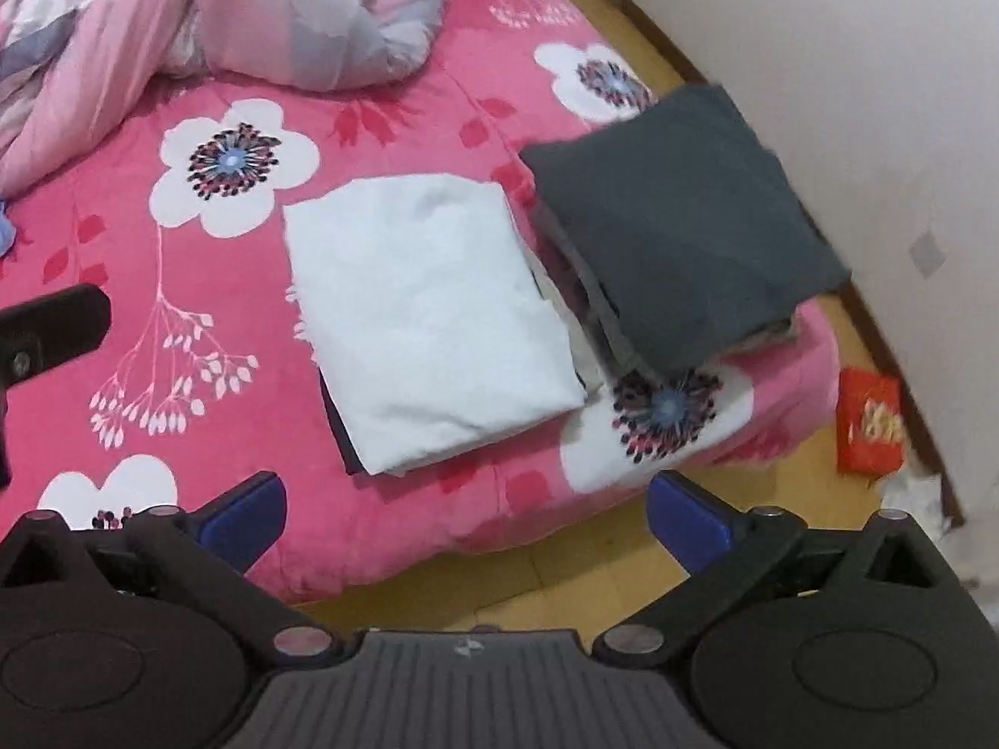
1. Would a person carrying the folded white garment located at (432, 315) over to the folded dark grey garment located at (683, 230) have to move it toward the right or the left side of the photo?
right
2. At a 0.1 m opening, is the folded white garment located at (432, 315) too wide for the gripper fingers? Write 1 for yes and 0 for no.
1
